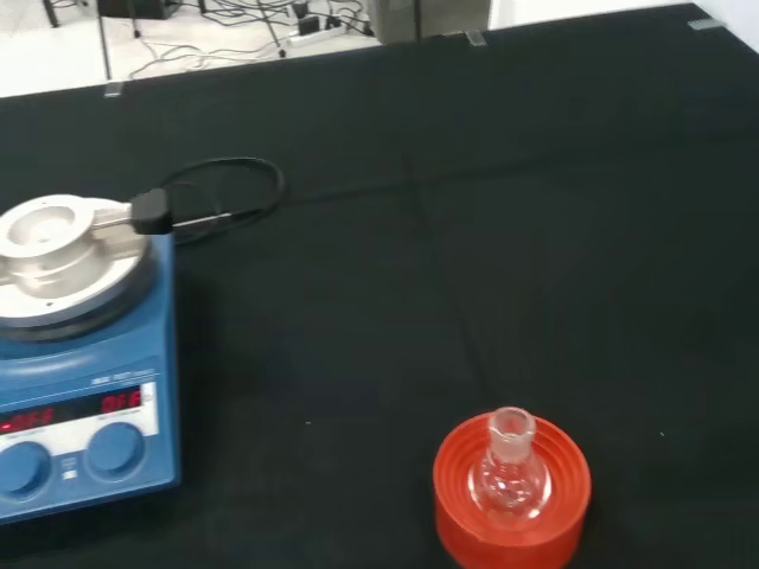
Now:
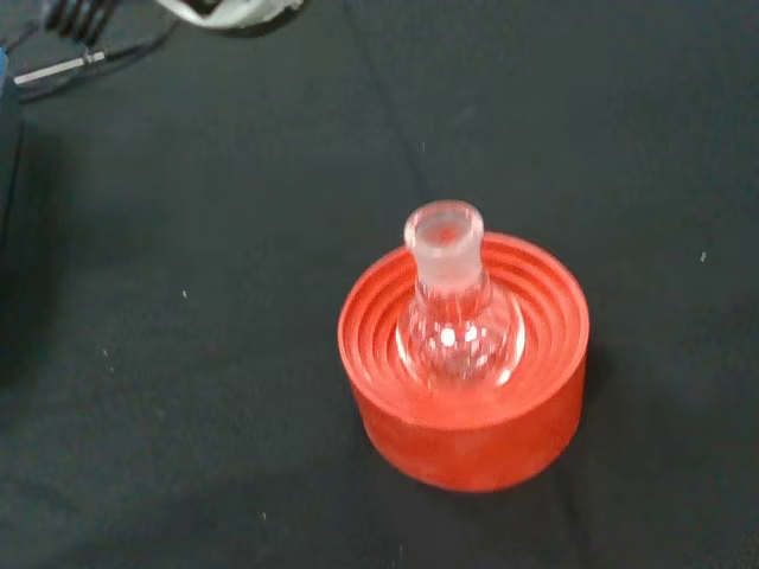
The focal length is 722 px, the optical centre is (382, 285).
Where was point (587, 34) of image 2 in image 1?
[593, 249]
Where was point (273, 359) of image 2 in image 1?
[375, 479]
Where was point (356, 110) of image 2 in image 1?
[426, 289]
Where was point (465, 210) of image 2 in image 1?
[525, 416]
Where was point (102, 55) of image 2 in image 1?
[229, 214]
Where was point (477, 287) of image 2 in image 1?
[526, 460]
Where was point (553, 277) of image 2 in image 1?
[569, 452]
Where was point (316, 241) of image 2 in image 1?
[400, 391]
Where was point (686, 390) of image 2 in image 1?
[645, 529]
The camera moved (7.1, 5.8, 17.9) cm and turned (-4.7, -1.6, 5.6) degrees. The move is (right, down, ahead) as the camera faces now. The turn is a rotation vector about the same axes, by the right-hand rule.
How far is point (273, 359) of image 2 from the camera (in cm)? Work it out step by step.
Same point in image 1: (375, 479)
Lens distortion: small
Corrected for the turn = (375, 479) rotated by (4.7, 1.6, -5.6) degrees = (411, 416)
Shift in x = 411 − 273 = 138 px
Pixels from centre = 411 − 382 = 29 px
Depth = (focal length × move right − pixels from centre × move ahead) / shift = (722 × 7.1 − 29 × 17.9) / 138 = (5126.2 − 519.1) / 138 = 4607.1 / 138 = 33.4 cm
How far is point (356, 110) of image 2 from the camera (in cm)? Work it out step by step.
Same point in image 1: (426, 289)
Lens distortion: small
Corrected for the turn = (426, 289) rotated by (4.7, 1.6, -5.6) degrees = (444, 224)
Shift in y = 224 − 110 = 114 px
Pixels from centre = 224 − 285 = -61 px
Depth = (focal length × move down − pixels from centre × move ahead) / shift = (722 × 5.8 − (-61) × 17.9) / 114 = (4187.6 − (-1091.9)) / 114 = 5279.5 / 114 = 46.3 cm
